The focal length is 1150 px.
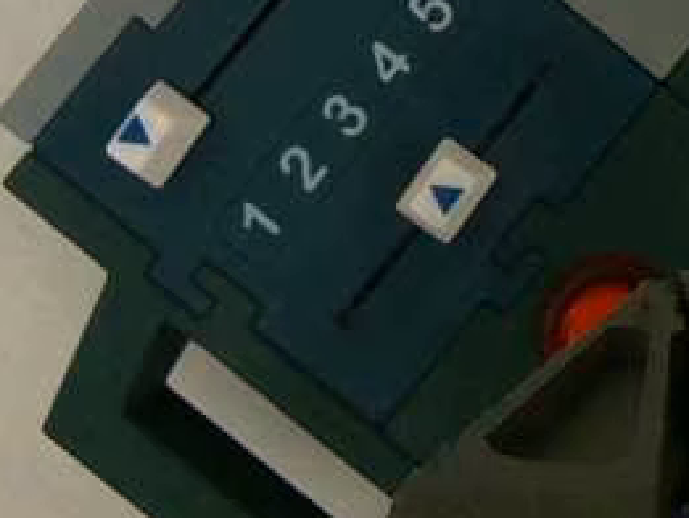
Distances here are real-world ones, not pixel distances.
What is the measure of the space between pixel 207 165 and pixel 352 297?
4.3cm

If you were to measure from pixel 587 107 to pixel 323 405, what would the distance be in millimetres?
87

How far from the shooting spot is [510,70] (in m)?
0.24

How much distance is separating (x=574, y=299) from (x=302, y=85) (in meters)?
0.07

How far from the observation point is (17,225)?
1.193ft

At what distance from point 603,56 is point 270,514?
0.412 ft

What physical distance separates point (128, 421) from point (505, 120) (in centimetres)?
10.6

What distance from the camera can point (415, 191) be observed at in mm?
246

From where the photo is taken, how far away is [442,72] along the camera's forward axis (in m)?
0.25

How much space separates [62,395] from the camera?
0.27 m

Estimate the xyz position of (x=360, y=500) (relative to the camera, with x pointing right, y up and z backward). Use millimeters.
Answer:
(6, -67, -338)

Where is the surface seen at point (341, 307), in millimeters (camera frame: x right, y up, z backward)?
(1, -10, -259)

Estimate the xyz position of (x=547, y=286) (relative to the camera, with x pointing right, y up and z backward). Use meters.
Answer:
(0.045, -0.006, -0.249)

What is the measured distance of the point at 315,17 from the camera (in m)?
0.25

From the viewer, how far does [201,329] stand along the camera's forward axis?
265 mm

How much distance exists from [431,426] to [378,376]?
1.6 cm

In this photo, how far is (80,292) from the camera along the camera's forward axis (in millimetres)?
363

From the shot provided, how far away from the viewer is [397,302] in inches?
10.08
